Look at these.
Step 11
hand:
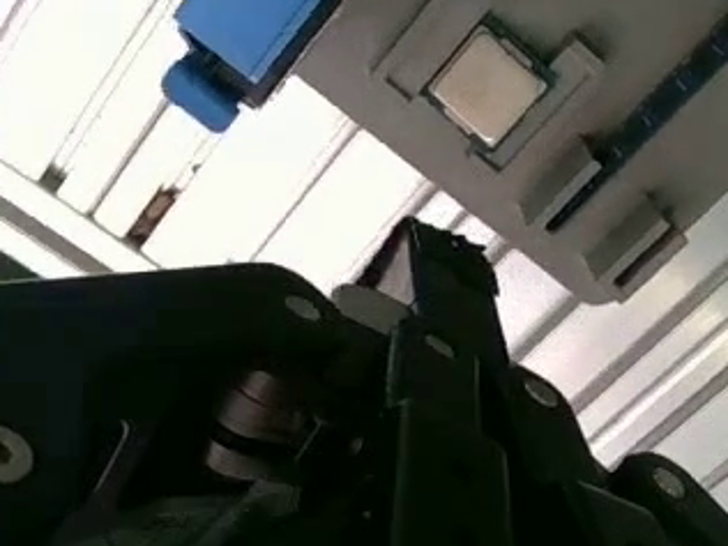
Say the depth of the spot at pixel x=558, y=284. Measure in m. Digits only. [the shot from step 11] 0.378
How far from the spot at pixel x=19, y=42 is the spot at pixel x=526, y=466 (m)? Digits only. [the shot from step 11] 0.304
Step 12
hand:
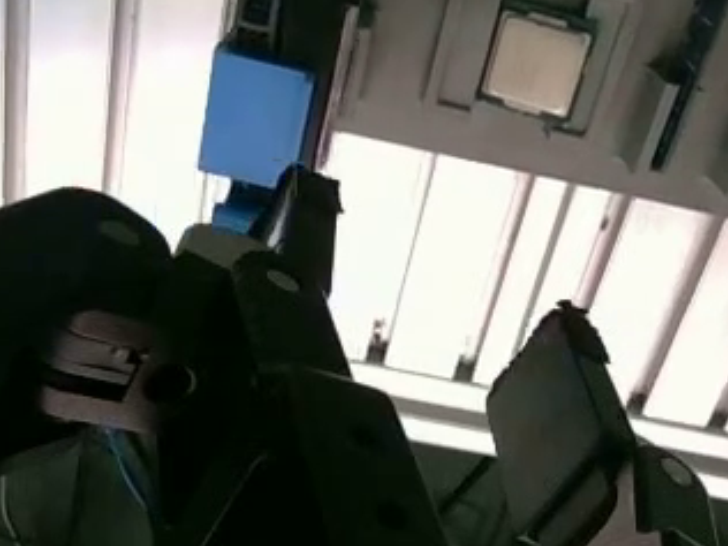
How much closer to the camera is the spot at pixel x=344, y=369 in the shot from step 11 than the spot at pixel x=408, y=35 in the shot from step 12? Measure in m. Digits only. 0.218
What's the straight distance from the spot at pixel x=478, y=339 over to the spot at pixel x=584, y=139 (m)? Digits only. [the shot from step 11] 0.229
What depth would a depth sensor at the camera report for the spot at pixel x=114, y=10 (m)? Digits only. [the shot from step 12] 0.343
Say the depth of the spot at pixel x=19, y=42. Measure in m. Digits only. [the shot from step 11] 0.351
